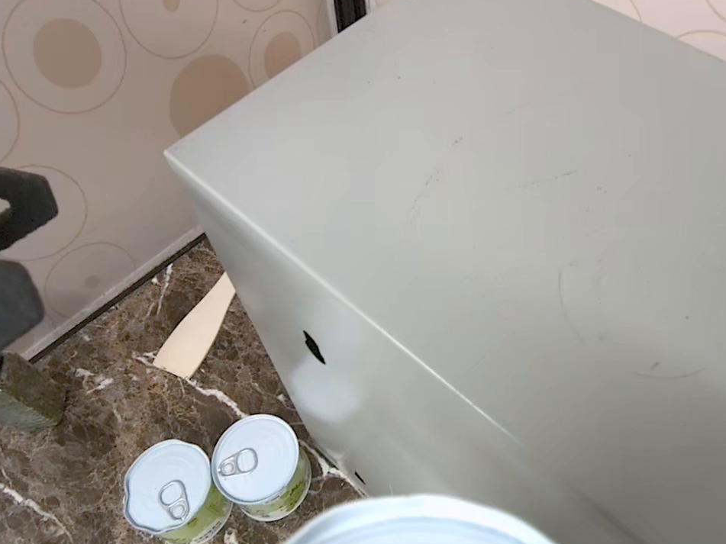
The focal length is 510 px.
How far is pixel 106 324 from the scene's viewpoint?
62.0 centimetres

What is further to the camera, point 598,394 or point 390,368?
point 390,368

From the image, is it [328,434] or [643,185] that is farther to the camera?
[328,434]

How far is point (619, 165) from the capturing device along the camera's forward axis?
0.206 meters

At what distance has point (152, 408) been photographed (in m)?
0.555

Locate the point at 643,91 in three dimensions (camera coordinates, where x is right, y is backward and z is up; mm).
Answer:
(128, -230, 76)

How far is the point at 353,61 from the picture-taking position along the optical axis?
25.6cm

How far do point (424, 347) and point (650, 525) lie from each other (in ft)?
0.272

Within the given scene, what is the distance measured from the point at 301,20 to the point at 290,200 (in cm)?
56.0

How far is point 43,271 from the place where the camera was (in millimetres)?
629

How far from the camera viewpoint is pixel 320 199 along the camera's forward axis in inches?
8.24

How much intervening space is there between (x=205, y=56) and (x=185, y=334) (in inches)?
11.61

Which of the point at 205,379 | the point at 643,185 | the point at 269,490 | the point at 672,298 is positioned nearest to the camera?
the point at 672,298

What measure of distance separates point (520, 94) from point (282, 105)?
0.348 feet

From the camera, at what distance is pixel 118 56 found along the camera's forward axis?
57.0 centimetres

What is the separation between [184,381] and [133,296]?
5.26 inches

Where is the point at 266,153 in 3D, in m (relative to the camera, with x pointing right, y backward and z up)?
(-0.038, -0.226, 0.044)

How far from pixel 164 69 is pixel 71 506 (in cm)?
43.0

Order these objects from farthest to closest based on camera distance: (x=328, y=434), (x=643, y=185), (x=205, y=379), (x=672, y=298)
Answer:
(x=205, y=379), (x=328, y=434), (x=643, y=185), (x=672, y=298)

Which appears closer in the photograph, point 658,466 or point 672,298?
point 658,466

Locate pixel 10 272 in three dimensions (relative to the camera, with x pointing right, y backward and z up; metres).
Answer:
(-0.085, -0.138, -0.001)

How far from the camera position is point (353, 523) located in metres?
0.074

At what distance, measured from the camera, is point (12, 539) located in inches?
19.44
